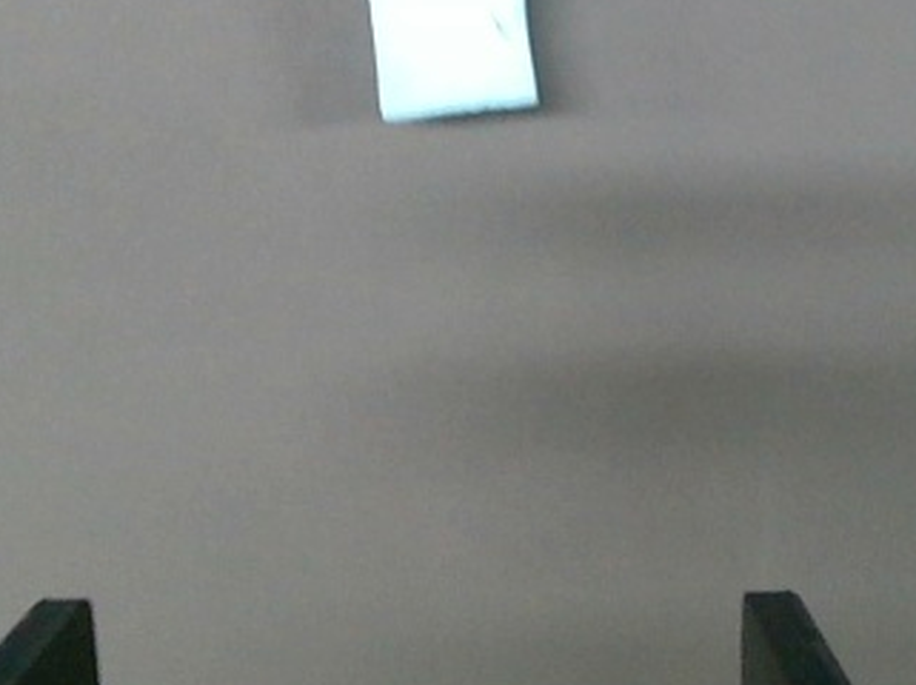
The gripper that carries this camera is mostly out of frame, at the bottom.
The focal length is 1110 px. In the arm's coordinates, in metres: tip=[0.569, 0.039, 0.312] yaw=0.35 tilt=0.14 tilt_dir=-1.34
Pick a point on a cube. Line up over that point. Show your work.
Cube: at (452, 24)
Spot straight below the gripper: (481, 225)
Error right in the image ≈ -0.007 m
Error up in the image ≈ 0.086 m
Image right, in the arm's axes = (cos(yaw), sin(yaw)) = (cos(0.35), sin(0.35)) = (0.939, 0.343)
Image up, in the arm's axes = (-sin(yaw), cos(yaw)) = (-0.343, 0.939)
Move = error right · image right + error up · image up = -0.007 · (0.939, 0.343) + 0.086 · (-0.343, 0.939) = (-0.036, 0.078) m
Target = tip + move = (0.569, 0.039) + (-0.036, 0.078) = (0.533, 0.117) m
Length of the move = √((-0.036)² + 0.078²) = 0.086 m
Already lined up (within 0.02 m)? 0.086 ≥ 0.02, so no
